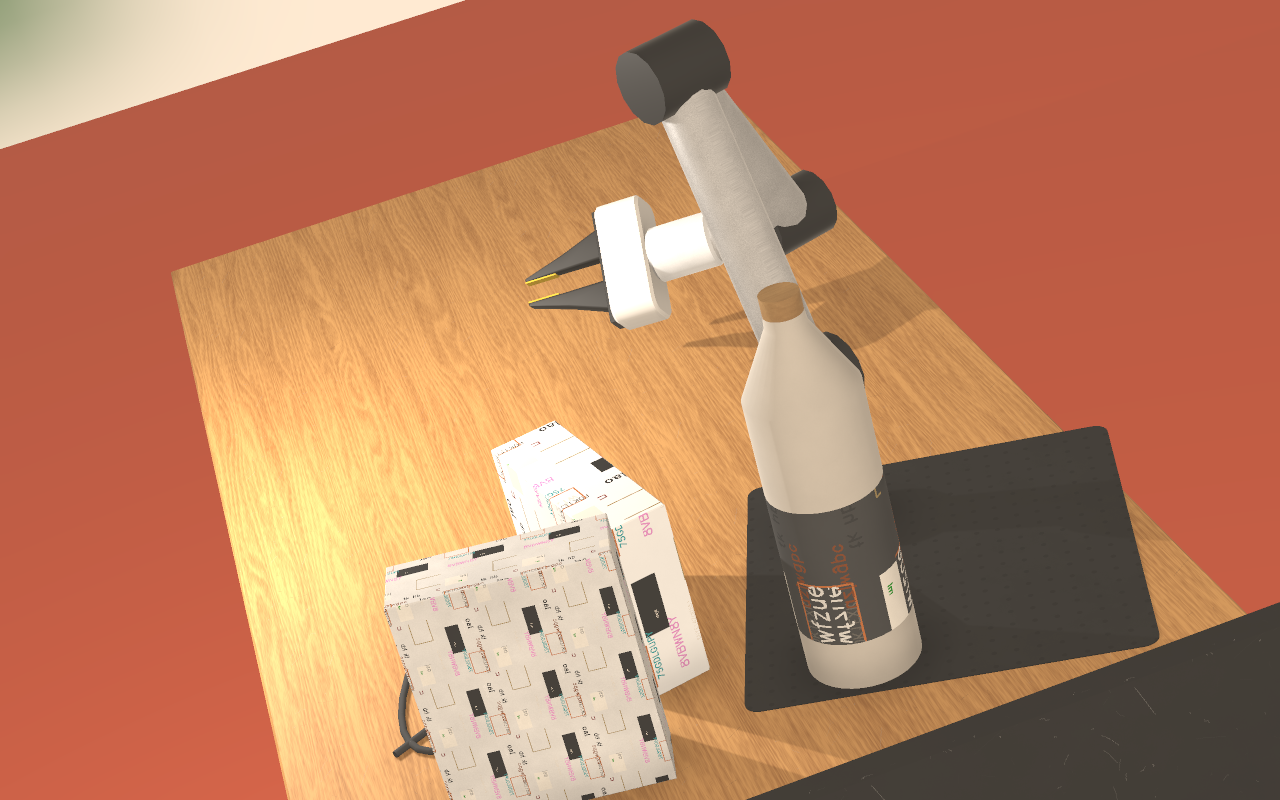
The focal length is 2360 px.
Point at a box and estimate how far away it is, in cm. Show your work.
Location: (531, 667)
Endpoints: (416, 701), (644, 644)
Size in the image = √((644 - 416)² + (701 - 644)²) = 235 px
Actual size ≈ 16.6 cm
Distance from the camera = focal length × actual size / size in the image = 2360 × 16.6 / 235 = 166.7 cm
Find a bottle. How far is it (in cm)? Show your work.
Location: (828, 500)
Endpoints: (765, 499), (882, 470)
Size in the image = √((882 - 765)² + (499 - 470)²) = 121 px
Actual size ≈ 8.7 cm
Distance from the camera = focal length × actual size / size in the image = 2360 × 8.7 / 121 = 169.7 cm
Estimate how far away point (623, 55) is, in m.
1.826
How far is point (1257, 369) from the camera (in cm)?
359.5
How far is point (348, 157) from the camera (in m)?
5.381
